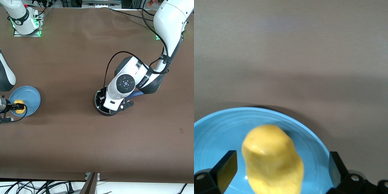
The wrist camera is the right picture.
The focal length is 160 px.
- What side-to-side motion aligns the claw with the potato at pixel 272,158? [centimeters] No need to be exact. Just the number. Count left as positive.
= 1
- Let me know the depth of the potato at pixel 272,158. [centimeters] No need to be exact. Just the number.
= 15
